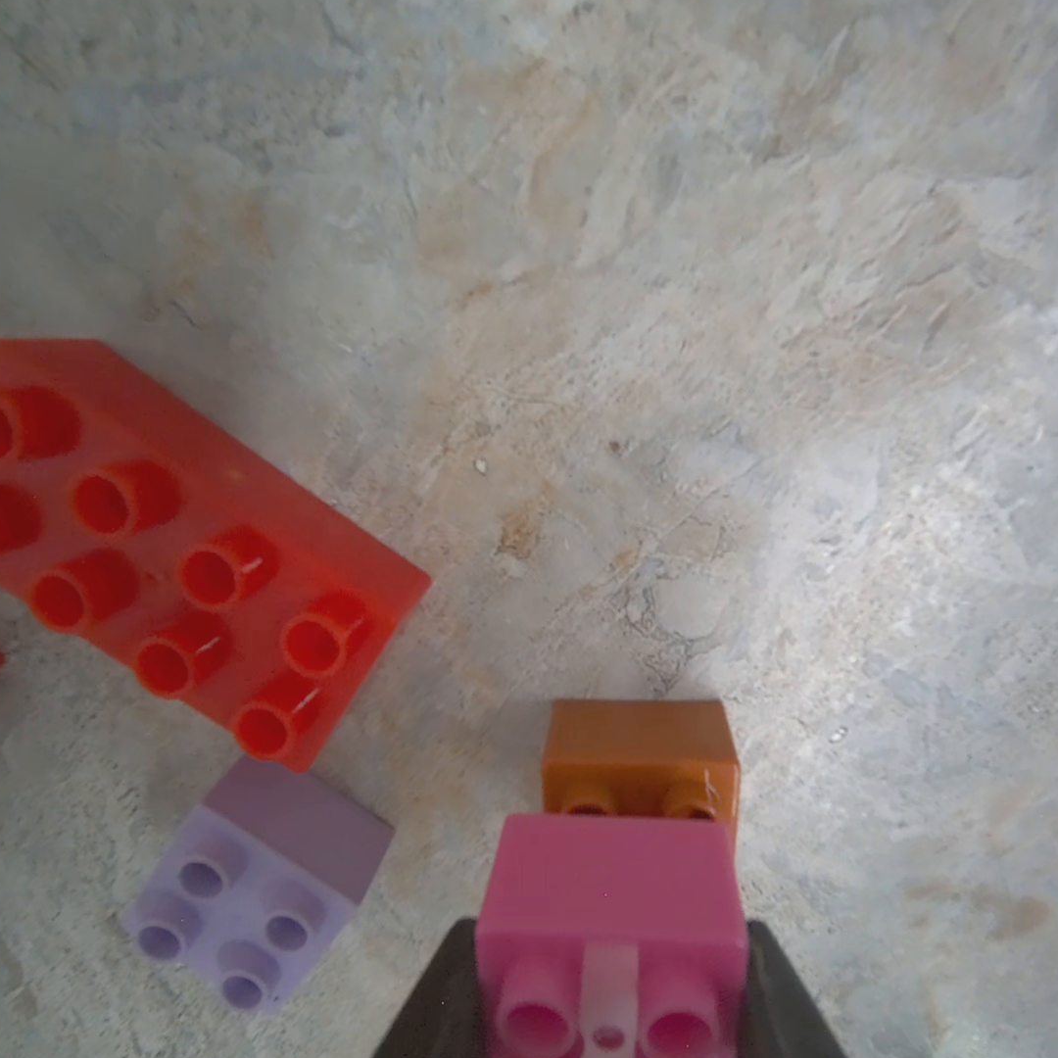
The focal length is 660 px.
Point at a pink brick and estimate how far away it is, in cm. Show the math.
Pixel: (614, 929)
Opposite edges: (480, 972), (745, 972)
Apparent size = 745 − 480 = 265 px
True size ≈ 2.9 cm
Depth = focal length × true size ÷ apparent size = 660 × 2.9 ÷ 265 = 7.2 cm
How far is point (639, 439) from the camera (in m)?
0.101
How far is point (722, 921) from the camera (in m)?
0.073
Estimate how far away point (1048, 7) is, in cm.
8.5
